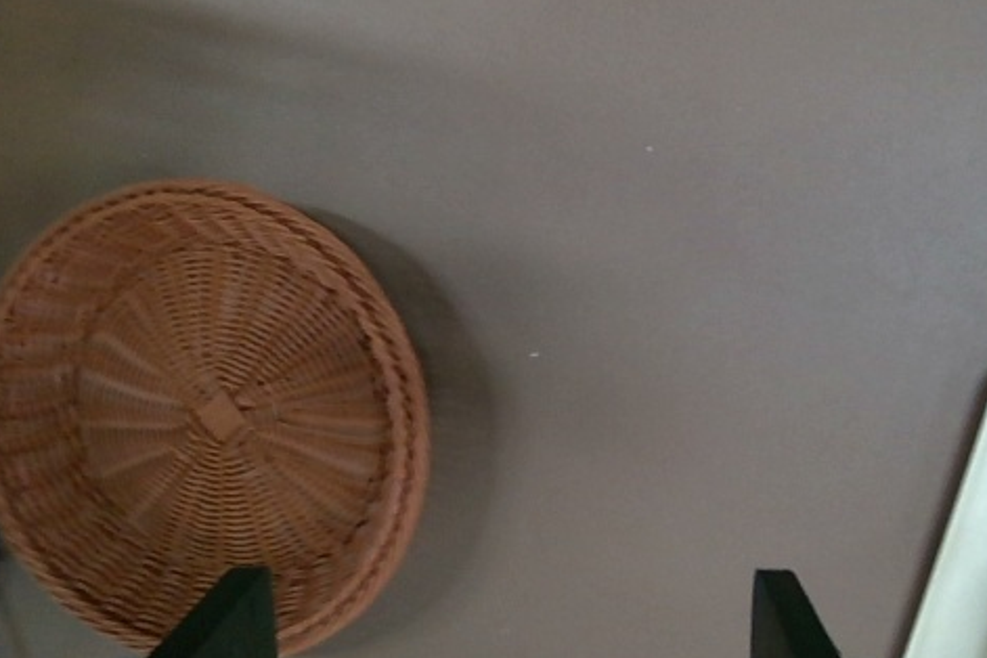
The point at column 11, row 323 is 52 mm above the table.
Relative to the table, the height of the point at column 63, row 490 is 29 mm.
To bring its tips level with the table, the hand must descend 333 mm.
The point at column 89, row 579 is 43 mm above the table.
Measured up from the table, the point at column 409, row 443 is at 58 mm.
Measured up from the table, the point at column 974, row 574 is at 0 mm.
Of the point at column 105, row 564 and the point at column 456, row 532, the point at column 105, row 564 is higher.
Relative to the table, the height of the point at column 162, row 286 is 15 mm.
